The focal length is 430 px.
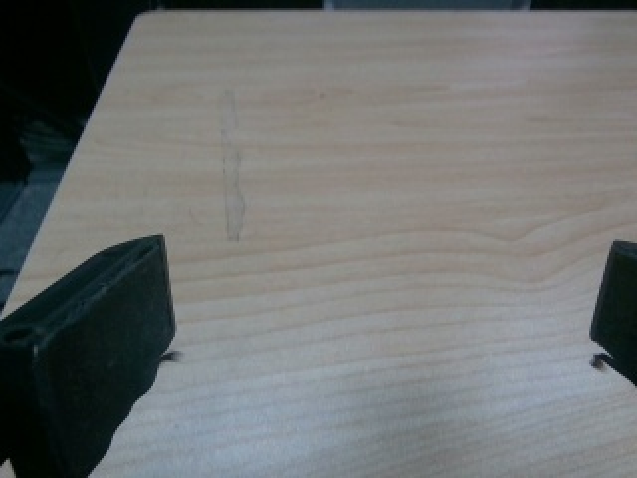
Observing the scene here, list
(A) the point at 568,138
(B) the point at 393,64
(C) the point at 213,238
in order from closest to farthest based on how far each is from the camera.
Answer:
1. (C) the point at 213,238
2. (A) the point at 568,138
3. (B) the point at 393,64

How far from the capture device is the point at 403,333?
14.9 cm

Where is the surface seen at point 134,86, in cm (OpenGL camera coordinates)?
(-12.4, 10.3, -29.6)

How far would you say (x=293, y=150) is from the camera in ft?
0.784

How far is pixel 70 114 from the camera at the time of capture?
114.8cm

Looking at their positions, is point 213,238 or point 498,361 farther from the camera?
point 213,238

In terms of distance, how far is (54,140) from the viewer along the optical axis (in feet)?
3.843

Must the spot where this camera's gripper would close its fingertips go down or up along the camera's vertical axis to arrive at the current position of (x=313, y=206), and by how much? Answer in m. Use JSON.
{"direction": "up", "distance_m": 0.022}

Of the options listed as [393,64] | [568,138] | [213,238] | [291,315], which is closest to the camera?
[291,315]

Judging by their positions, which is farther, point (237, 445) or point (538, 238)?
point (538, 238)

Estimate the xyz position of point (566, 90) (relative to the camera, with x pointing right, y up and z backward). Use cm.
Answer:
(18.8, 11.2, -31.5)

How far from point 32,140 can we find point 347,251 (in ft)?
4.146

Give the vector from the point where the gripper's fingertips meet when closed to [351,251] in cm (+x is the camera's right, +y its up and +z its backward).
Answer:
(-0.3, 0.1, -6.8)

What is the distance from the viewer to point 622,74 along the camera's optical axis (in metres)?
0.344

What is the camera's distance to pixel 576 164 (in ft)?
0.773

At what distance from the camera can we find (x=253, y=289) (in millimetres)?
164

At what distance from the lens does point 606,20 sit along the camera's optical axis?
0.465 meters

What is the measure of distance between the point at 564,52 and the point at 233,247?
37.0cm

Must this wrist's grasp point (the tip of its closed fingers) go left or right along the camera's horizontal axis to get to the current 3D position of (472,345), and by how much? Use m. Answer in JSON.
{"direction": "right", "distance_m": 0.037}

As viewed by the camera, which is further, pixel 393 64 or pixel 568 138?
pixel 393 64

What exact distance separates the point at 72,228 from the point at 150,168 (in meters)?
0.051

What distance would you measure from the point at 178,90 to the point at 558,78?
0.950ft

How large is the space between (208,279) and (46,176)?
3.624 ft

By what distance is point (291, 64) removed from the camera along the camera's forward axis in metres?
0.336

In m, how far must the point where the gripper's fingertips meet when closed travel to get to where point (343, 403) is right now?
0.048

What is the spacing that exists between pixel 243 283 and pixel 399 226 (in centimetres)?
7.4

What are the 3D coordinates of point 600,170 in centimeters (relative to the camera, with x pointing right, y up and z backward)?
(15.8, 3.9, -23.3)
